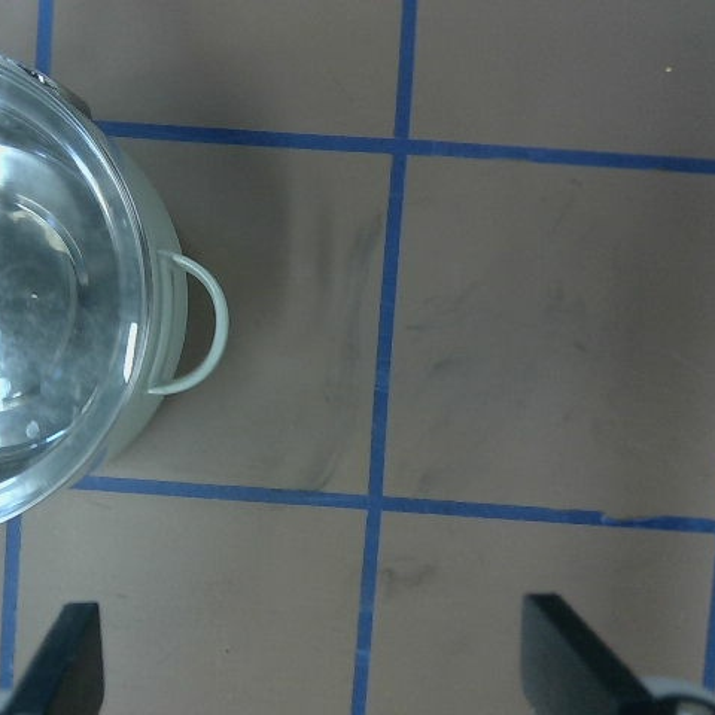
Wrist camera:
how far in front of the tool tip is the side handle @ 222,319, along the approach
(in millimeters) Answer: 202 millimeters
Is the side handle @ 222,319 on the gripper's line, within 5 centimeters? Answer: no
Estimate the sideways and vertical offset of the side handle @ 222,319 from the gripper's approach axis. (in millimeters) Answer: 30 millimeters left and 60 millimeters up
